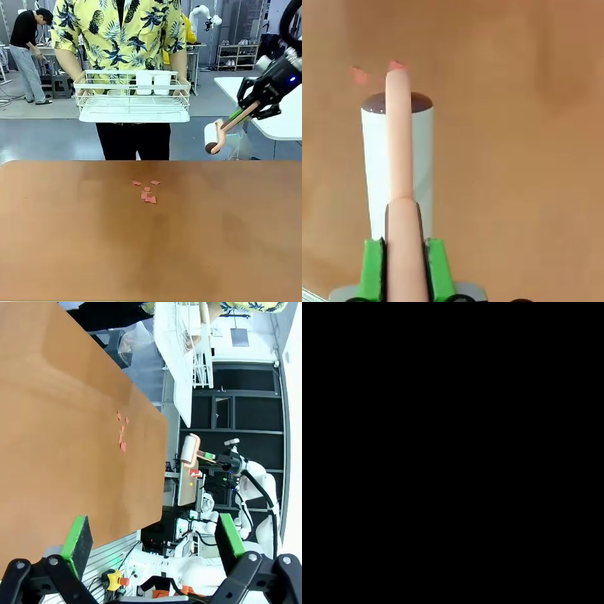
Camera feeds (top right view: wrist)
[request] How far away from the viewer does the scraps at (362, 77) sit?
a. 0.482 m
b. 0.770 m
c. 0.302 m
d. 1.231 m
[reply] a. 0.482 m
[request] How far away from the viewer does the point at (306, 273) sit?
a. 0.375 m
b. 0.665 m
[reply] b. 0.665 m
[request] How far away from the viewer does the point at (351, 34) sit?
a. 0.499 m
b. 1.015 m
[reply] a. 0.499 m
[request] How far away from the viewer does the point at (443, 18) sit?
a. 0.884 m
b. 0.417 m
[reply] b. 0.417 m
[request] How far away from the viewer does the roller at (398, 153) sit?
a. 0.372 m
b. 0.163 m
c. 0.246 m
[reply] b. 0.163 m
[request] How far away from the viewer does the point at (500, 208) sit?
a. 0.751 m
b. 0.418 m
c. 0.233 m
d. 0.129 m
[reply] b. 0.418 m
